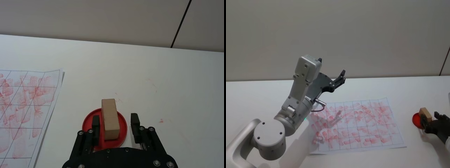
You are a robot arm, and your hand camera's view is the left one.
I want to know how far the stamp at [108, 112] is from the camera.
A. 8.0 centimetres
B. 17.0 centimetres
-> B.
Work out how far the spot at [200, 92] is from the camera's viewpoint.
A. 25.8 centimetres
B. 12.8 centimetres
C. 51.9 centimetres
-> A.
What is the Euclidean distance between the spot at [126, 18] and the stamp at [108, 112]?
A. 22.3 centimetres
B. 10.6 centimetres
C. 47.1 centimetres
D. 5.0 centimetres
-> A.
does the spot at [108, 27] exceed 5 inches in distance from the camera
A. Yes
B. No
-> A.
